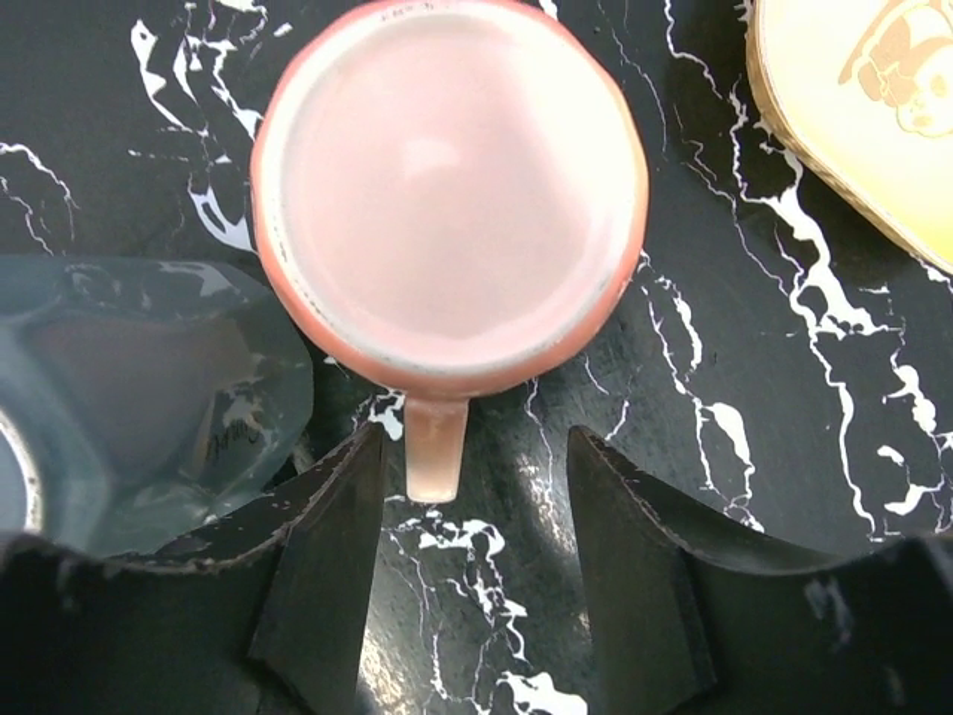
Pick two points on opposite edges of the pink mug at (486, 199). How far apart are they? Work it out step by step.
Actual size: about 7.7 cm
Edges: (297, 323), (627, 108)
Apparent size = sqrt((627 - 297)^2 + (323 - 108)^2) = 394 px
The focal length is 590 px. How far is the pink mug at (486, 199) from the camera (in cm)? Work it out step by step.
Depth = focal length * actual size / apparent size = 590 * 7.7 / 394 = 11.5 cm
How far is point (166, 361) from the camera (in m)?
0.12
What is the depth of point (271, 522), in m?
0.09
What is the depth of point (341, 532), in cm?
10.1
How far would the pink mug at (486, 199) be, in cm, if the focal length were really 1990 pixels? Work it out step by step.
Depth = focal length * actual size / apparent size = 1990 * 7.7 / 394 = 38.9 cm
